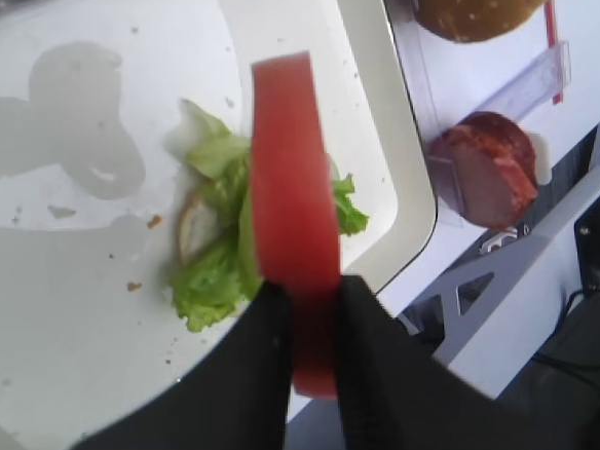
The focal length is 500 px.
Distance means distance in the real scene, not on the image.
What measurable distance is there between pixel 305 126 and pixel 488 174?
20.6cm

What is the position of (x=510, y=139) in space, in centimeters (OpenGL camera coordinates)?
(12.5, 5.1, -29.6)

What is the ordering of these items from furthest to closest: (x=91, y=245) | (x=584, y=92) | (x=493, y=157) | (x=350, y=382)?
(x=584, y=92) > (x=493, y=157) > (x=91, y=245) > (x=350, y=382)

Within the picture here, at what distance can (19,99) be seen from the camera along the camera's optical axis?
0.186 metres

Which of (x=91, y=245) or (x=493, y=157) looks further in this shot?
(x=493, y=157)

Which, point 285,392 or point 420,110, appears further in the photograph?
point 420,110

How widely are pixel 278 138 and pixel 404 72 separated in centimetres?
18.5

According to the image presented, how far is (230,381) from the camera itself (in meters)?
0.075

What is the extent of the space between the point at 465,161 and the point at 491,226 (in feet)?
0.152

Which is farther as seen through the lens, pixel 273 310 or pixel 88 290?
pixel 88 290

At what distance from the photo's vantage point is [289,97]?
0.352 ft

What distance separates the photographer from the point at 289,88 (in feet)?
0.356

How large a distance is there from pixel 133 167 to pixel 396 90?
0.477ft

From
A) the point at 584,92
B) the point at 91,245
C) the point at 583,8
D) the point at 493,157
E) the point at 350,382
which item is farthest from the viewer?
the point at 584,92

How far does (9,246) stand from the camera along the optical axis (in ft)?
0.652

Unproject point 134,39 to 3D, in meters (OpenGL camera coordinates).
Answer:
(-0.067, 0.075, -0.202)

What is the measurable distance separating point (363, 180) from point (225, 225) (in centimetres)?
10.4

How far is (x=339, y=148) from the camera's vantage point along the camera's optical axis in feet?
0.930

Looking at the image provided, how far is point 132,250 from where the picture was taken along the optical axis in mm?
228

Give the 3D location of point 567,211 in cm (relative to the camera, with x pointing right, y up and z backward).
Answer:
(23.6, 1.2, -44.1)

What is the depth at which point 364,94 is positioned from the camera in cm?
28.4

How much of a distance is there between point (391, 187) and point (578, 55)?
9.10 inches

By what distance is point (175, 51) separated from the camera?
0.213 meters
